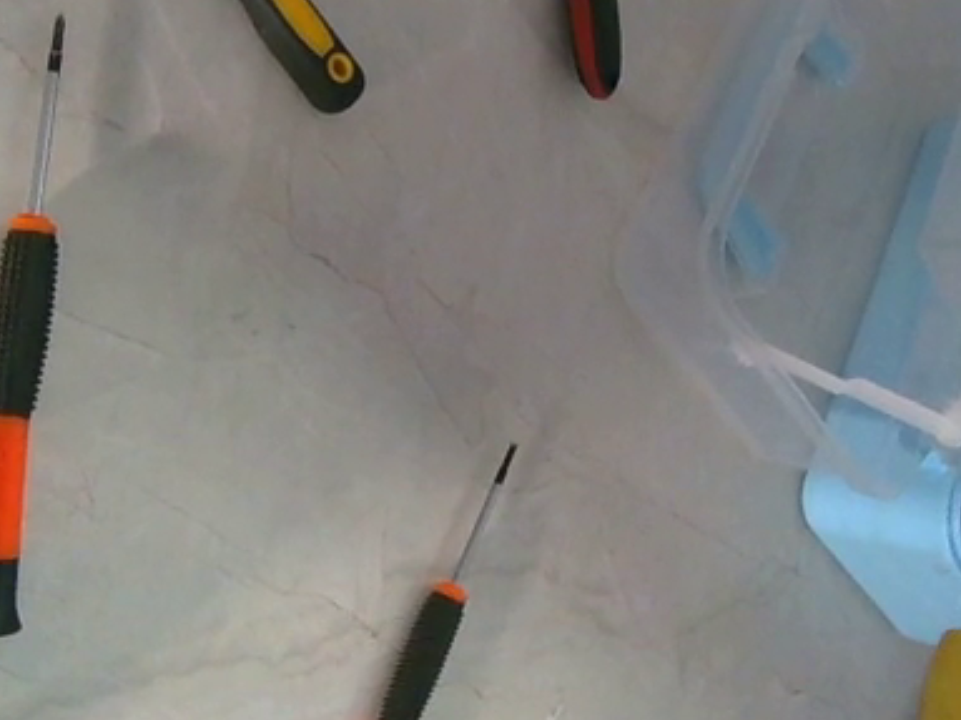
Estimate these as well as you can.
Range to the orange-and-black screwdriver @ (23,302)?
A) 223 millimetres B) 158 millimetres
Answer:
A) 223 millimetres
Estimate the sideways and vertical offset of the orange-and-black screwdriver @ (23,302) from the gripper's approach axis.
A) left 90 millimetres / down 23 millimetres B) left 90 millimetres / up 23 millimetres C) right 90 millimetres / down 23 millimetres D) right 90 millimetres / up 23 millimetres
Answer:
A) left 90 millimetres / down 23 millimetres
